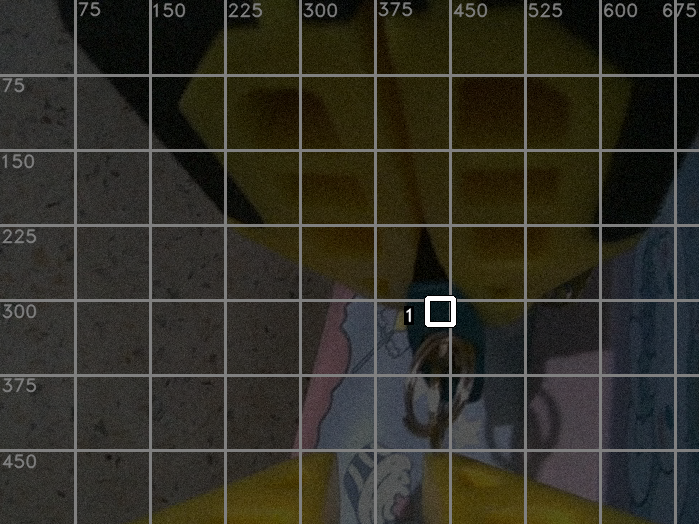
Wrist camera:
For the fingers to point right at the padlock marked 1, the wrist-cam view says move up.
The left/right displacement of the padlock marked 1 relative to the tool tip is 0.9cm to the right.
